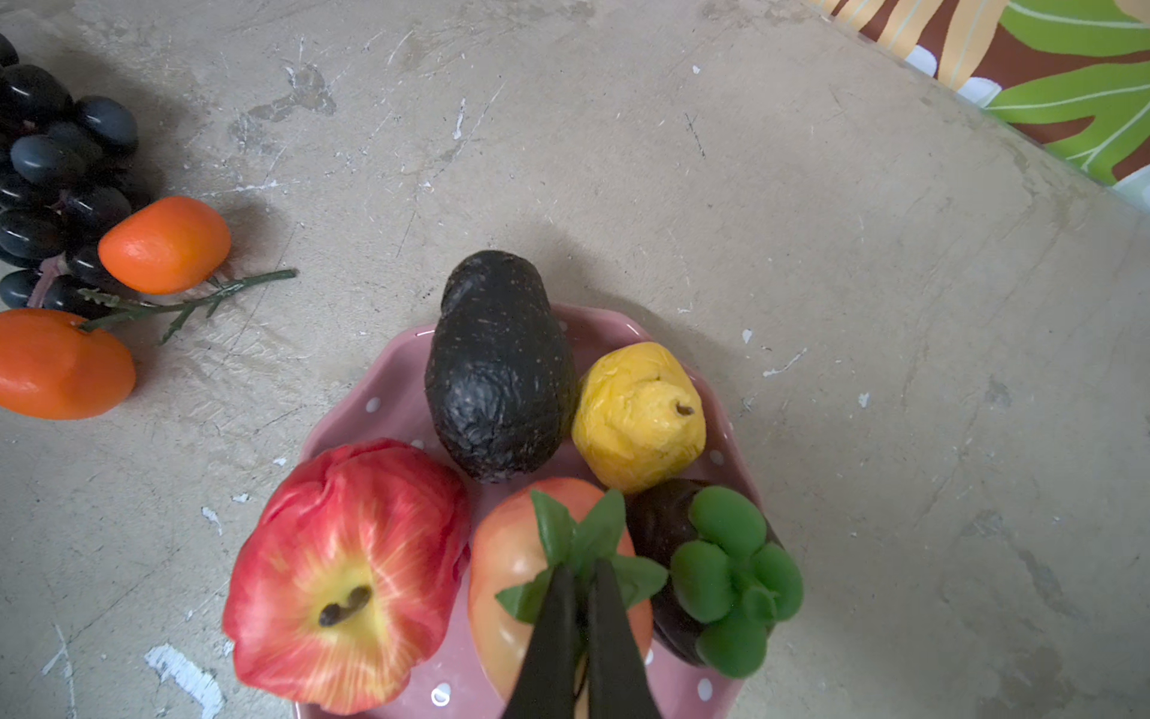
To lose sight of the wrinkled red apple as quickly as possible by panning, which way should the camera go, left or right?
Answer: right
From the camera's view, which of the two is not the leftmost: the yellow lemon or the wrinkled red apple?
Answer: the yellow lemon
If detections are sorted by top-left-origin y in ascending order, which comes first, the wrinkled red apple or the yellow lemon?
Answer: the yellow lemon
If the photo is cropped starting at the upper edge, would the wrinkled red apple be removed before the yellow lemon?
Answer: no
